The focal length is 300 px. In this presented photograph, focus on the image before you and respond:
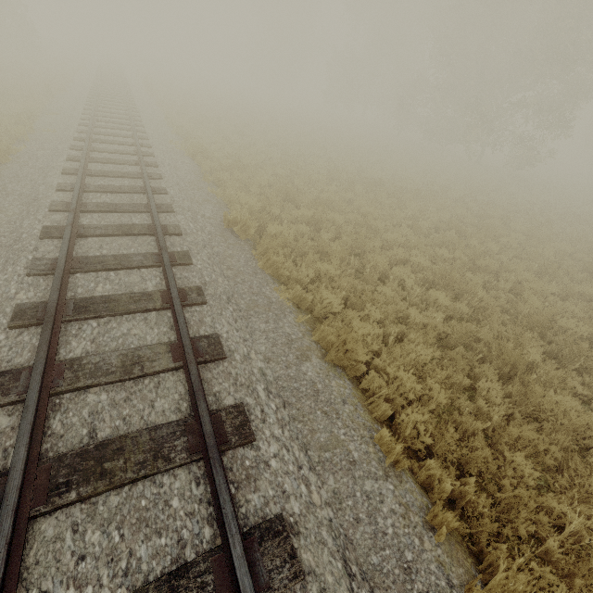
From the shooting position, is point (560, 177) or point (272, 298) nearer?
point (272, 298)

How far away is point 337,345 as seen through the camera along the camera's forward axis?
15.6 feet

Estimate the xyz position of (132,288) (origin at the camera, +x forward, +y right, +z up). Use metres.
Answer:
(4.89, -2.71, 0.13)

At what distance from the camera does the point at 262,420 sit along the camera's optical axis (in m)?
3.51

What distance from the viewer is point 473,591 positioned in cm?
269

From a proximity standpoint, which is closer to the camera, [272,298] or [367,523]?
[367,523]

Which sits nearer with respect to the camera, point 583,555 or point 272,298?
point 583,555

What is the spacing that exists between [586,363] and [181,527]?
7743 millimetres

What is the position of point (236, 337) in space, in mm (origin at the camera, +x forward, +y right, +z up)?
(4504, -908, -626)

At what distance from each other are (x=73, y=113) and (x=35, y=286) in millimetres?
14032

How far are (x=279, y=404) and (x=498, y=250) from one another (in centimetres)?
1106

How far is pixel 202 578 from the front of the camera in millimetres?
2309

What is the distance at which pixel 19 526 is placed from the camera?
2326mm

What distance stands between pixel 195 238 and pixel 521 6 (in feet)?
109

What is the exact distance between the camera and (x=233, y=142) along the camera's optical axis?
17016mm

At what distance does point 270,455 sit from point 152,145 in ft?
42.0

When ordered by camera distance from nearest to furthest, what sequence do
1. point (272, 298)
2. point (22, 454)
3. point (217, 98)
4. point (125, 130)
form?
point (22, 454), point (272, 298), point (125, 130), point (217, 98)

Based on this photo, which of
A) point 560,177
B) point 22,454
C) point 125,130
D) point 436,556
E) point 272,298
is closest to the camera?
point 22,454

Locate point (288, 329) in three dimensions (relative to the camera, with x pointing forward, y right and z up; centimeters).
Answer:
(507, -13, -56)

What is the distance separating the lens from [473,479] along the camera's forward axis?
376 centimetres

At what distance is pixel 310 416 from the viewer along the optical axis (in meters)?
3.83

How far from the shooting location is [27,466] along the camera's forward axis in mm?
2639
